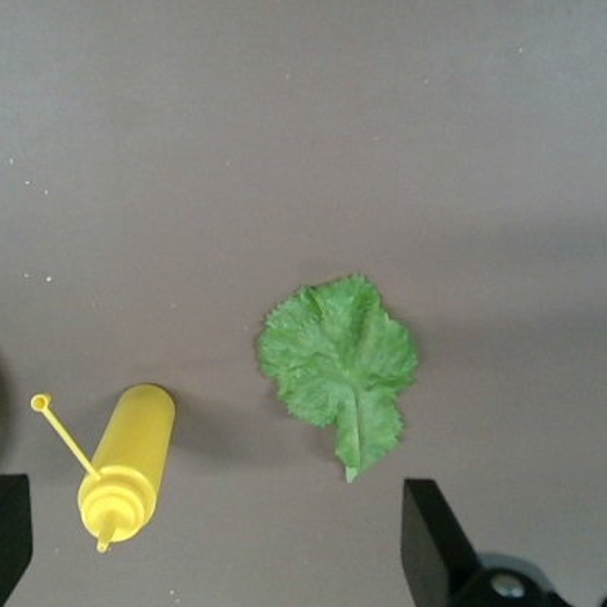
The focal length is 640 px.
1. For moving the leaf to the yellow squeeze bottle, state the direction in the image: up or down.
down
2. fingertips short of the leaf after moving the gripper 18 inches forward?
no
3. In terms of the image's left and right, which way does the leaf go to reach the yellow squeeze bottle?
left
